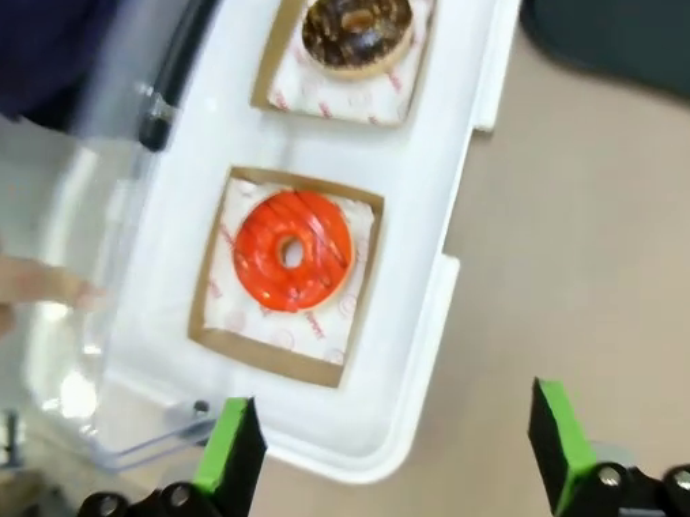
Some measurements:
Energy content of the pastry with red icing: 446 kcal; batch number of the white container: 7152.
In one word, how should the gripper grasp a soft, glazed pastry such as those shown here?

Gently

depth from camera for pixel (434, 27)
Roughly is fine. Don't use digits.

three hundred seventy-six millimetres

Say how far pixel (200, 25) is from the red donut at (291, 251). Roughly is fine. Don't use digits.

one hundred ninety-four millimetres

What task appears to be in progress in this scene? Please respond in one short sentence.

The robot appears to be handling food items in a white container with a clear lid.

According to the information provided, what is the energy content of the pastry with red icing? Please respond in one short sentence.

The energy content of the pastry with red icing is 446 kcal.

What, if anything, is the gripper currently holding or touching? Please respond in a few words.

Nothing; the gripper is empty.

